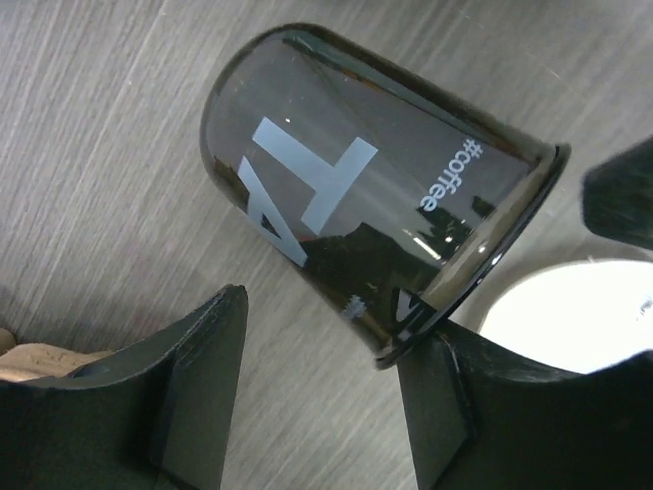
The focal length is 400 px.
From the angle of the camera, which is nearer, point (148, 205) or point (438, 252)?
point (438, 252)

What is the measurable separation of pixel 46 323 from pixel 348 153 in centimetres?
20.8

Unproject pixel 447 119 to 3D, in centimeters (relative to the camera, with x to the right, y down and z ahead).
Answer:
(2.8, -3.0, 9.3)

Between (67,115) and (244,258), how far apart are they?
0.362 feet

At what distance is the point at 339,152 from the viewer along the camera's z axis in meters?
0.098

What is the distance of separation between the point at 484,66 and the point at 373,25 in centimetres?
4.7

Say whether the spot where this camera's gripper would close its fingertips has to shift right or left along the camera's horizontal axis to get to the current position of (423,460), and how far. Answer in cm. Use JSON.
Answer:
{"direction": "right", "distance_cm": 2.8}

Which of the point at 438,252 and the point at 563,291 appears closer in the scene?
the point at 438,252

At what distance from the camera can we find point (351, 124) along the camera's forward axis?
98mm

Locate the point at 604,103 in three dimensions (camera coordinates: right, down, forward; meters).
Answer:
(0.106, -0.055, 0.152)

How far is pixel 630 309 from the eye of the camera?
0.164m

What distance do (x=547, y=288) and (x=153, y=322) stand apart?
187 millimetres

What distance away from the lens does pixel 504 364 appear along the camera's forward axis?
7.8cm

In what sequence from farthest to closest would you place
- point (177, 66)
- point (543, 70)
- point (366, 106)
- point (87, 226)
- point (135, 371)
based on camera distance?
1. point (87, 226)
2. point (177, 66)
3. point (543, 70)
4. point (366, 106)
5. point (135, 371)

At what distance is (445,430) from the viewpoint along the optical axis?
85 millimetres

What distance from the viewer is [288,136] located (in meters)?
0.104

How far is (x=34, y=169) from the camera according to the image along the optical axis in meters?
0.200

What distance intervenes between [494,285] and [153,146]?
0.546ft

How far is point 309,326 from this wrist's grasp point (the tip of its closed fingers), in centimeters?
4.5

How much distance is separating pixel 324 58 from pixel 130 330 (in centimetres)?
17.2

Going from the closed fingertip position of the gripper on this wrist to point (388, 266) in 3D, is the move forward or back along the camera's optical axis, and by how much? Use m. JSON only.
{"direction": "back", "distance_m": 0.053}

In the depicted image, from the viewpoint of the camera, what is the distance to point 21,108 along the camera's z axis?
19.5 centimetres

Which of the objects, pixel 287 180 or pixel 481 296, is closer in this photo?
pixel 287 180

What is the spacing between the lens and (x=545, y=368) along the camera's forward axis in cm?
7.8

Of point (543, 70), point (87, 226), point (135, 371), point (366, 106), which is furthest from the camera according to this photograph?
point (87, 226)

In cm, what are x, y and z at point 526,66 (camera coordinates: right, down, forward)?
(7.8, -7.0, 15.4)

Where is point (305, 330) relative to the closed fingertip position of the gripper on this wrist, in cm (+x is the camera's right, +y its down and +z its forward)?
(-0.7, 2.1, 4.1)
